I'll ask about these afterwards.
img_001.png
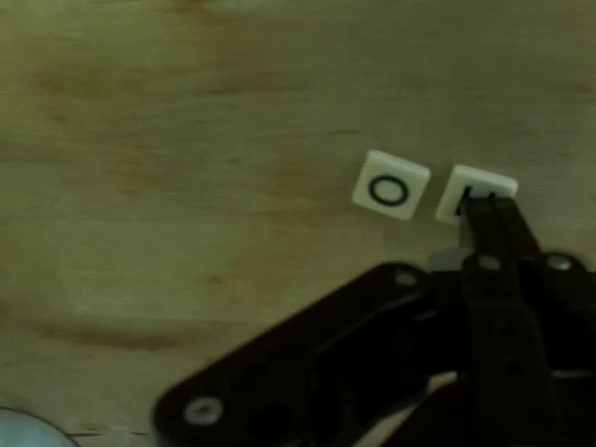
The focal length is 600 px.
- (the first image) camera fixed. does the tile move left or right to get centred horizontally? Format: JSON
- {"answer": "left"}
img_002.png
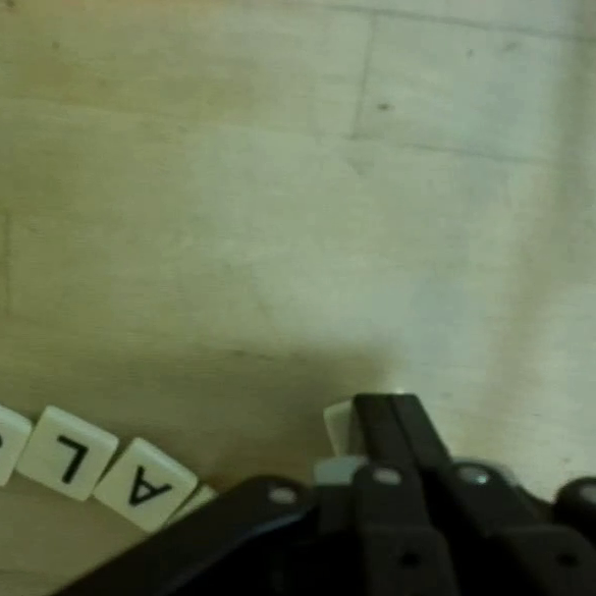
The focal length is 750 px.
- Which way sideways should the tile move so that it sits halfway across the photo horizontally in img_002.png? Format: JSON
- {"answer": "right"}
